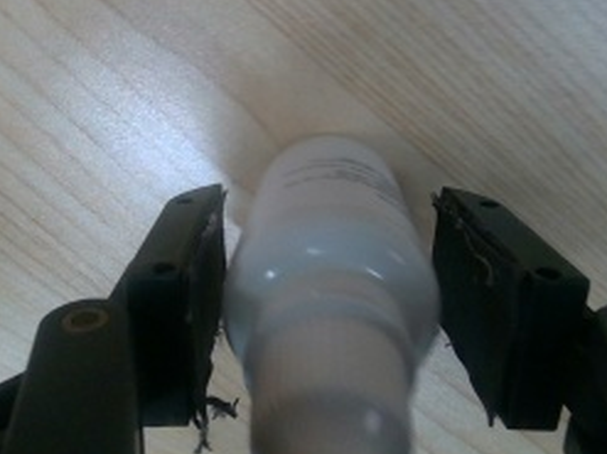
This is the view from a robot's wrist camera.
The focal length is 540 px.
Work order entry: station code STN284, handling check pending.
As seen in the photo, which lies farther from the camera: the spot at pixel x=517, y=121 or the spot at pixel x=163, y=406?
spot at pixel x=517, y=121
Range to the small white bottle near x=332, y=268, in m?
0.071
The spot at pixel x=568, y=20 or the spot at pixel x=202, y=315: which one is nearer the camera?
spot at pixel x=202, y=315
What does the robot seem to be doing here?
The gripper seems to be lining up to grasp the object between its jaws.
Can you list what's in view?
A white bottle, two dark gripper jaws and a light wooden surface are in view.
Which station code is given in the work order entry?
The station code given is STN284.
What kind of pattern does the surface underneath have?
A pale wood grain with streaks
